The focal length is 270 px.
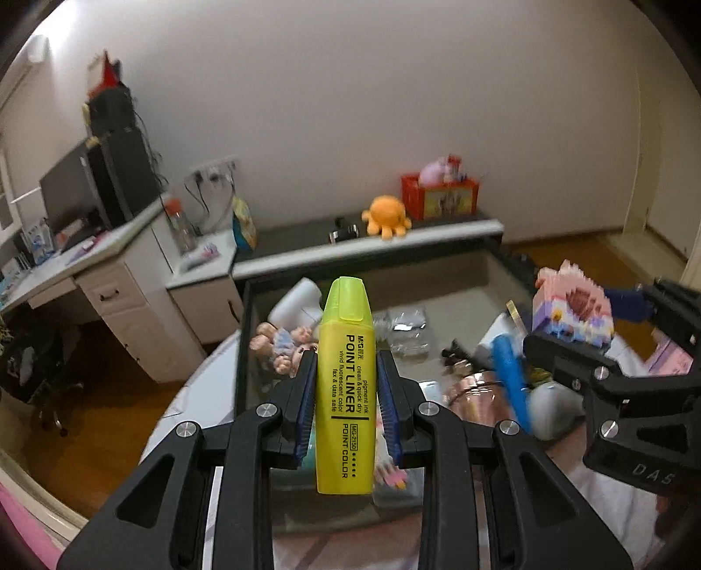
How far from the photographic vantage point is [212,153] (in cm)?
98.9

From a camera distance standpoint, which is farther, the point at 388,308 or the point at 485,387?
the point at 388,308

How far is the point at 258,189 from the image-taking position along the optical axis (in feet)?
3.73

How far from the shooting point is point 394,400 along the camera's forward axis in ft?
0.27

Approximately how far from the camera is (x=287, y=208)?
47.95 inches

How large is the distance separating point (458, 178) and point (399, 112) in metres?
0.42

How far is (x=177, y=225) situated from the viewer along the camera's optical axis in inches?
39.99

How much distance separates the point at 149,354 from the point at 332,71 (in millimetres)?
1431

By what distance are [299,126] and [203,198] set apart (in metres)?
0.54

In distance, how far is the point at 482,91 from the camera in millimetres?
962

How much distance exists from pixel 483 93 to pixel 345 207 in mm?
973

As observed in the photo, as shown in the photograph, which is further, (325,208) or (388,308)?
(325,208)

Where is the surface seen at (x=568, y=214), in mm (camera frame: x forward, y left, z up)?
(1483, -1741, 574)

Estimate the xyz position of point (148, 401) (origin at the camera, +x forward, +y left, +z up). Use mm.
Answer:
(970, 943, -547)

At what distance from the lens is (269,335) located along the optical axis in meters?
0.22

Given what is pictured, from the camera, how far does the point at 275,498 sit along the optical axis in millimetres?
145

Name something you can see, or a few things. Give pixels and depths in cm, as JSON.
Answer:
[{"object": "yellow marker", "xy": [345, 386], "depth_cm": 10.3}, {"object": "box", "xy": [240, 351], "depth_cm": 19.8}]

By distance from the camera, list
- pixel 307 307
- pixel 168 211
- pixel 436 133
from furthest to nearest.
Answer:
pixel 436 133 → pixel 168 211 → pixel 307 307
